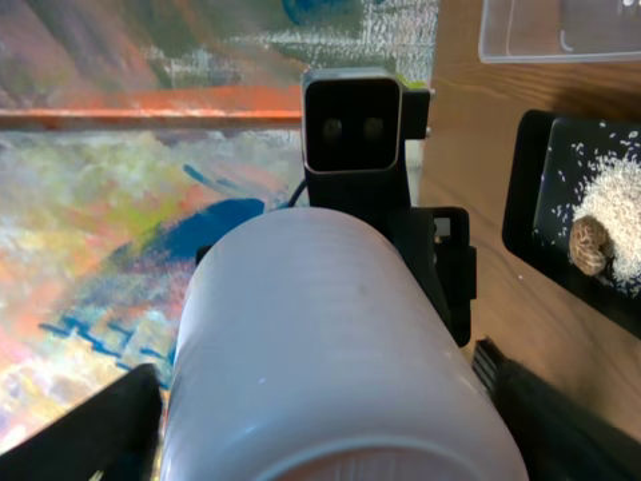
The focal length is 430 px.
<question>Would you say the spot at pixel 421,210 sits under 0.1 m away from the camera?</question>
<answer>No</answer>
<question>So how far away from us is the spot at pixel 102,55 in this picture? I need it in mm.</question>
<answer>802 mm.</answer>
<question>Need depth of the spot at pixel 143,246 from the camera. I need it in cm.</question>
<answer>That's 97 cm.</answer>
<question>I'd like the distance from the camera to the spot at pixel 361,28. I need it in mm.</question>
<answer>841 mm from the camera.</answer>
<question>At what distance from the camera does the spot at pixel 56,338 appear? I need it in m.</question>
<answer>Looks like 1.03 m.</answer>
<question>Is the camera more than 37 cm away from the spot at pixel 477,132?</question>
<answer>Yes</answer>
